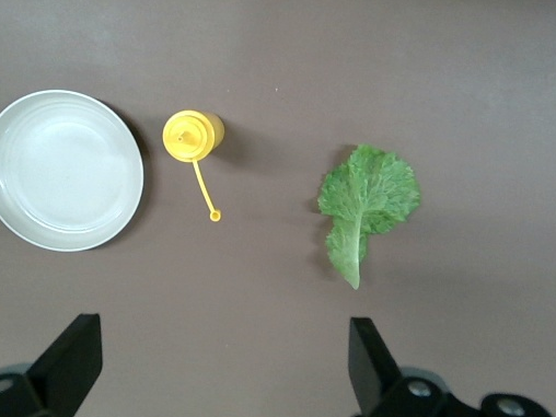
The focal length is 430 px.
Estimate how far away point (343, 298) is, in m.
0.559
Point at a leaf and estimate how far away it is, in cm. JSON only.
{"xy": [369, 195], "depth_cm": 51.9}
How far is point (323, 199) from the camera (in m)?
0.533
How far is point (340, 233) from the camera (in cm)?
52.3
